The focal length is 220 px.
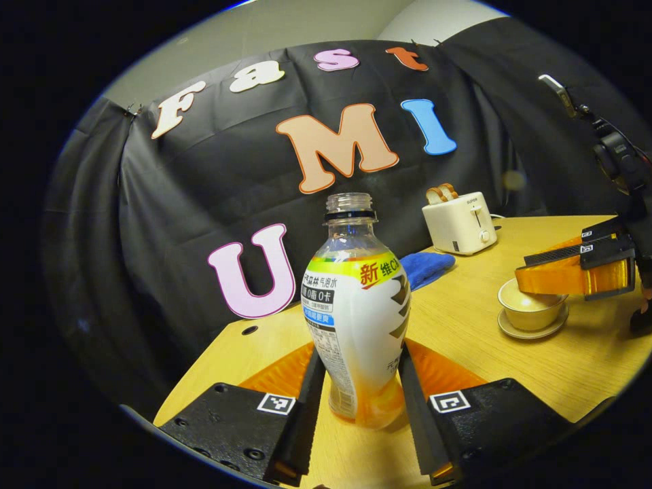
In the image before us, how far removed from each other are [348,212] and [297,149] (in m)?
0.60

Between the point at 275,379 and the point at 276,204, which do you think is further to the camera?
the point at 276,204

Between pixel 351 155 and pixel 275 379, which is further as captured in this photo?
pixel 351 155

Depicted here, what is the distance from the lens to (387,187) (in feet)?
2.08

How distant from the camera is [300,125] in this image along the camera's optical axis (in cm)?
59.2

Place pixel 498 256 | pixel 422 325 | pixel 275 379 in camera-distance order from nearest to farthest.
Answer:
pixel 275 379
pixel 422 325
pixel 498 256

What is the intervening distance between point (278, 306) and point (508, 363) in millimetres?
605

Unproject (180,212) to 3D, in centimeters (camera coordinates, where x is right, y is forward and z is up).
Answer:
(-50.0, 60.8, 12.2)

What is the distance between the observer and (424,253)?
46.3 cm

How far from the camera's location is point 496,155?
54.9cm

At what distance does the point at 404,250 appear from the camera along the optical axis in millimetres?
660

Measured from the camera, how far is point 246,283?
0.65m

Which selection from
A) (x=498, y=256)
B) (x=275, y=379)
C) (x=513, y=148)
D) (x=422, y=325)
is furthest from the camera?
(x=513, y=148)

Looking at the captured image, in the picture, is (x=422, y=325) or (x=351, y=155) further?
(x=351, y=155)

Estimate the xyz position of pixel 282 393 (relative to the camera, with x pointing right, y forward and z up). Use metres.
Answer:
(-0.024, 0.077, -0.077)

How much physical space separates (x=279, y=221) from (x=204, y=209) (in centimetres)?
26.4

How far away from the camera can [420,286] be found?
400 mm

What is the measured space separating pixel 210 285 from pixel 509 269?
805mm

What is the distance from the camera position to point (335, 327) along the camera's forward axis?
9.0cm

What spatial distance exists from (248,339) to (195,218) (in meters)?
0.45

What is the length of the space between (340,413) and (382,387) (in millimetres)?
50

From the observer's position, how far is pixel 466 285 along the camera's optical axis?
0.32 metres

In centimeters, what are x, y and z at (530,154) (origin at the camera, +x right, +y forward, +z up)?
(73.8, 46.5, 40.3)
